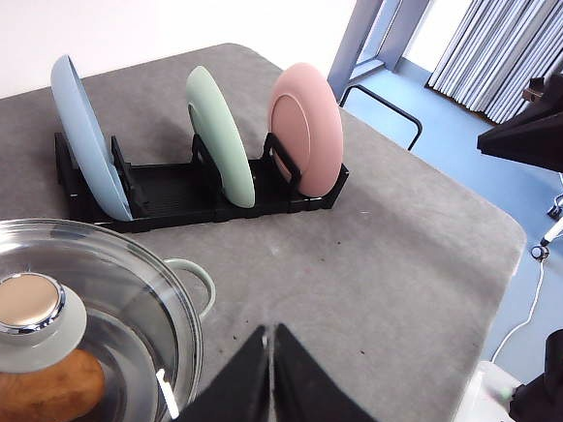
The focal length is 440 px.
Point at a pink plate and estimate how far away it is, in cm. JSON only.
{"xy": [303, 110], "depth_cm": 60.3}
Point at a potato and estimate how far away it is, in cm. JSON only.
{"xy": [10, 404], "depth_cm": 32.3}
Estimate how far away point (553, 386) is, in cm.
51.0
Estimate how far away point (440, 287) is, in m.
0.695
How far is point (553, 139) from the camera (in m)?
0.290
